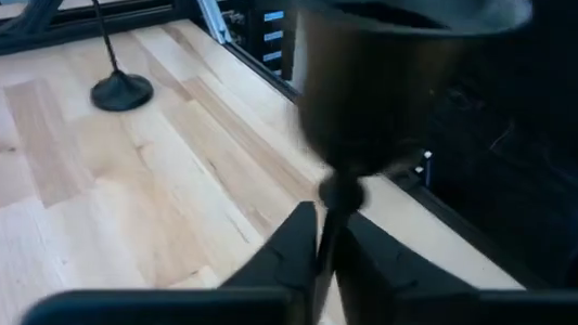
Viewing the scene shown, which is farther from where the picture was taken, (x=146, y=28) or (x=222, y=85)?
(x=146, y=28)

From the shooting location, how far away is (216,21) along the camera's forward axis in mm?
532

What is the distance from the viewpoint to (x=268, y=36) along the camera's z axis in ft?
2.259

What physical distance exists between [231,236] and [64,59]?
14.43 inches

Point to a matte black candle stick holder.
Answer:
(382,61)

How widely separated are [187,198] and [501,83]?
538 mm

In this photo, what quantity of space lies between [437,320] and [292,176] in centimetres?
29.7

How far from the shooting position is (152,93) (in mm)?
420

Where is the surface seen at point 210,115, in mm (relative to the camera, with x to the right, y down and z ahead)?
(-89, -54, 401)

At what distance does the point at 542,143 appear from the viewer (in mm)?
532

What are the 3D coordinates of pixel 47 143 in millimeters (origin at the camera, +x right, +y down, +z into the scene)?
(-240, -19, 348)

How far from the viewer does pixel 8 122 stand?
0.366 meters

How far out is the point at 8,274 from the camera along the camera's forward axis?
0.823 feet

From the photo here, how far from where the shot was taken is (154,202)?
1.007 ft

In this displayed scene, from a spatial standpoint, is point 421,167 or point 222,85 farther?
point 222,85

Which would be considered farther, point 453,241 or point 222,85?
point 222,85

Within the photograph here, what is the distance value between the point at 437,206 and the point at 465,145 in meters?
0.336

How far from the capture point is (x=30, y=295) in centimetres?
24.2
